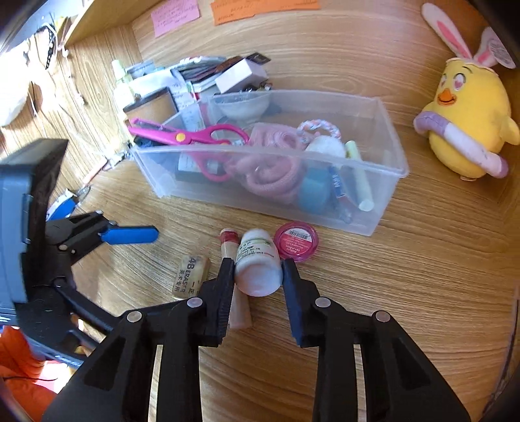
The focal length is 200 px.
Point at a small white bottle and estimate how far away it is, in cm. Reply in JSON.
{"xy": [259, 267], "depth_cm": 11.0}
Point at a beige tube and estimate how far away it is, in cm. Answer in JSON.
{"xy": [239, 314], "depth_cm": 12.1}
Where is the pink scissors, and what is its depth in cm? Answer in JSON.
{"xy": [152, 130], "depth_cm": 16.9}
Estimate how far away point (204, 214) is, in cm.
20.9
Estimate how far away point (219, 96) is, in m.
0.266
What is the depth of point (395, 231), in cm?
15.1
